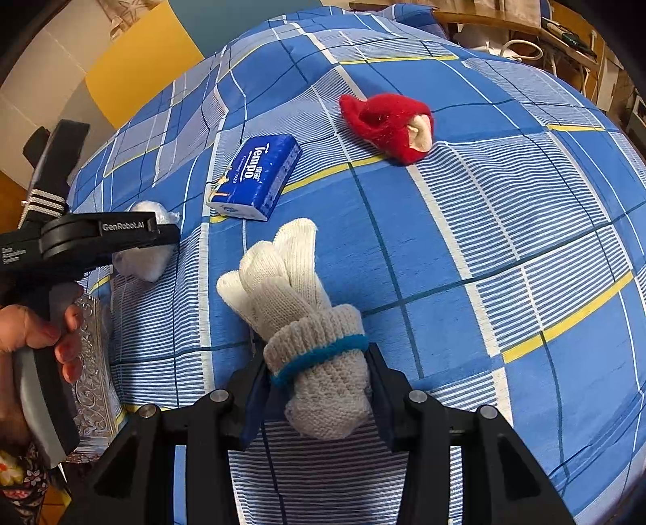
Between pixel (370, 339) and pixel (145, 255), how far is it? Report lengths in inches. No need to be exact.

8

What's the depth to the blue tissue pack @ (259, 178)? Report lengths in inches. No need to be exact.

7

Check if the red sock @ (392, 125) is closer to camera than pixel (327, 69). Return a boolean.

true

